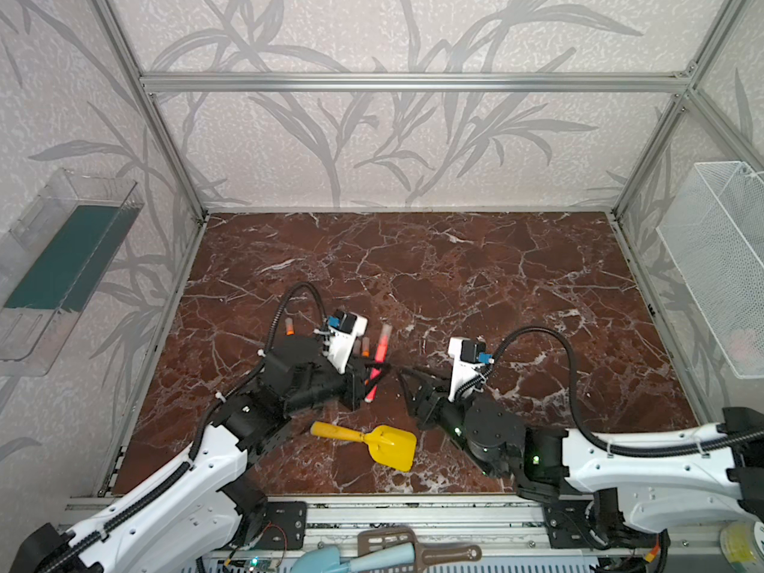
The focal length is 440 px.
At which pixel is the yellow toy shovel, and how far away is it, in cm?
(391, 446), 82.4 cm
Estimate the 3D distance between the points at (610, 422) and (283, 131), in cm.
96.3
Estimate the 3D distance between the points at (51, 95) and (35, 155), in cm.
11.5
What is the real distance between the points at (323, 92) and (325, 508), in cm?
85.1
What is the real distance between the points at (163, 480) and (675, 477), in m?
0.563
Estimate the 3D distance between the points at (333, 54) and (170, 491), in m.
0.828
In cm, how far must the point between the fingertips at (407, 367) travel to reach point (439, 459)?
22.9
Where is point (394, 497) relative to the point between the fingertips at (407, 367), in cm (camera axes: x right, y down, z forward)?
-2.1, 24.6, 5.9
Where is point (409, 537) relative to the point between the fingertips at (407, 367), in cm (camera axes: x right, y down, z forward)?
0.3, 27.8, -0.4
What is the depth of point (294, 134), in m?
1.095
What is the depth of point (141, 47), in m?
0.914
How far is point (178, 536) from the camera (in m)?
0.563
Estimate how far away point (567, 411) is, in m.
0.882
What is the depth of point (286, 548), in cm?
72.6
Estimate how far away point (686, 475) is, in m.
0.471
